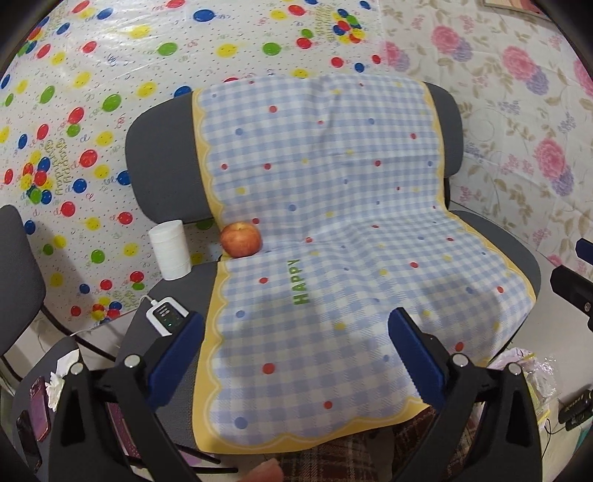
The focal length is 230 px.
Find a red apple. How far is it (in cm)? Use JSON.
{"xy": [241, 239], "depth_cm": 43.2}
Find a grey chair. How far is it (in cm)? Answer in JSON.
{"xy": [163, 155], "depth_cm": 37.4}
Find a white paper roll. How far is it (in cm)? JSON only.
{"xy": [171, 249], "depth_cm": 39.3}
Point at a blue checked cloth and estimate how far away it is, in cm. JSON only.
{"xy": [334, 222], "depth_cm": 51.6}
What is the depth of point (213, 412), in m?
0.202
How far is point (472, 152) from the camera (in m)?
0.507
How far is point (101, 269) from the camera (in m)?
0.489
